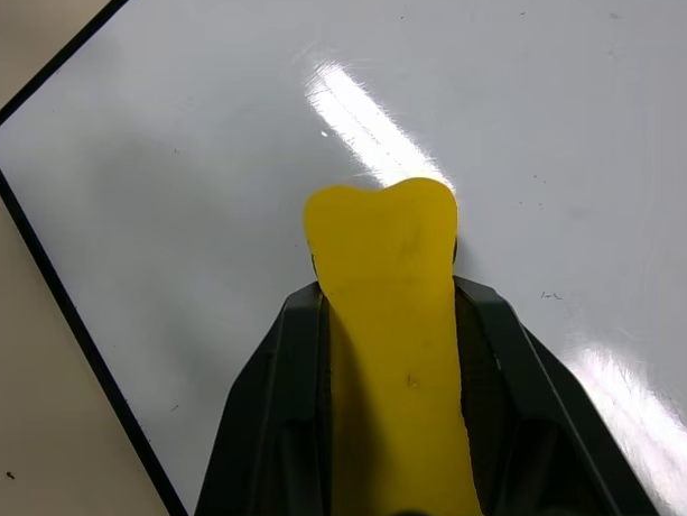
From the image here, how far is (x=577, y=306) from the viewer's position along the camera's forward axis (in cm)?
10.7

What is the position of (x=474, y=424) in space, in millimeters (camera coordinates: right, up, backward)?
(22, -28, -75)

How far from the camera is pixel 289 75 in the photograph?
138mm

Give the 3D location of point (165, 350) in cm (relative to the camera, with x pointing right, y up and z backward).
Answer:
(-5.3, -2.7, -13.0)

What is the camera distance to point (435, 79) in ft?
0.415

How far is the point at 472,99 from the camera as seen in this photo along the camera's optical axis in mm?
123

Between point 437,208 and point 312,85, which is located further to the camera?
point 312,85

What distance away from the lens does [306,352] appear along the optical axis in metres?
0.071

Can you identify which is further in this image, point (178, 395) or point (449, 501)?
point (178, 395)

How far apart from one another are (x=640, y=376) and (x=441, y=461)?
0.056 meters

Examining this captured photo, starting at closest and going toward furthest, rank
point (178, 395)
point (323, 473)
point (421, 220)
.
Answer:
point (323, 473), point (421, 220), point (178, 395)

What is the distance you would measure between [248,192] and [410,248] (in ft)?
0.208

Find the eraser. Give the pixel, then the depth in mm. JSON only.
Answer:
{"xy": [384, 291], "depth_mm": 88}

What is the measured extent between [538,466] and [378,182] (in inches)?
3.27

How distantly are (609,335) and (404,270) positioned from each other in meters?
0.055

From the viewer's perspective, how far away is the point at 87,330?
0.467 ft

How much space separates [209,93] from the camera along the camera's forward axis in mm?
144

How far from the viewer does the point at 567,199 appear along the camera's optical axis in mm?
112
